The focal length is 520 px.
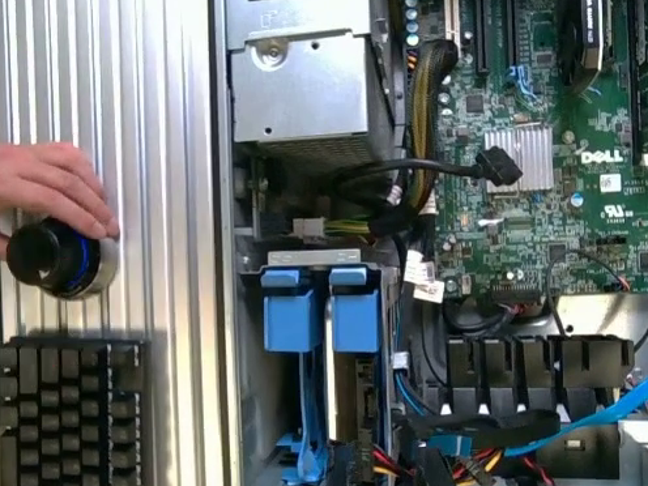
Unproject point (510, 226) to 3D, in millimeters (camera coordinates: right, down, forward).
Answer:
(130, -11, 355)

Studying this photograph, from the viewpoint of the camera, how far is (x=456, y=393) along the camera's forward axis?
0.284 meters

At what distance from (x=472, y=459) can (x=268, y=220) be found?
145mm

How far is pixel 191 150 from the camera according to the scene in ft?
1.424

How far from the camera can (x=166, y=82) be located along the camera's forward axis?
441mm

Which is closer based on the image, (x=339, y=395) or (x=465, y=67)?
(x=339, y=395)

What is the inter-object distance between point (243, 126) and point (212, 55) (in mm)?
35

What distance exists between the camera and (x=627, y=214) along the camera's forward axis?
13.38 inches

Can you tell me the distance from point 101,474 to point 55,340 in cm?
11.7

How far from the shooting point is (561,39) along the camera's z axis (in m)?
0.328

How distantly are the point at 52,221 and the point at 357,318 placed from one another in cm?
28.6

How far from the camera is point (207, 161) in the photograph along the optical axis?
1.413 feet

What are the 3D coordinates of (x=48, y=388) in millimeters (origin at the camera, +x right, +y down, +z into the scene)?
(-221, 117, 414)

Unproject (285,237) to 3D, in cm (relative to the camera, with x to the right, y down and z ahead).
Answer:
(-2.1, -0.3, 28.7)

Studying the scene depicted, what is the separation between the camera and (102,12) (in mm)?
456

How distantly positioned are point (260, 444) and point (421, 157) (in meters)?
0.182

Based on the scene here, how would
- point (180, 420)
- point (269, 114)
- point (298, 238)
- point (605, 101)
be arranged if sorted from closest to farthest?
point (269, 114) < point (298, 238) < point (605, 101) < point (180, 420)

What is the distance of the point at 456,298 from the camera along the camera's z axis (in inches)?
14.35

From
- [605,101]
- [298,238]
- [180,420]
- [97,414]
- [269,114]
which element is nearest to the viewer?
[269,114]

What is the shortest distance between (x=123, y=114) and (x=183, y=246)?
126mm

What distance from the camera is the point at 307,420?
0.268 m

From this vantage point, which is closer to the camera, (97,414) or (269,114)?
(269,114)

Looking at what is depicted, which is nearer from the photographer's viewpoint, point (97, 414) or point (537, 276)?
point (537, 276)
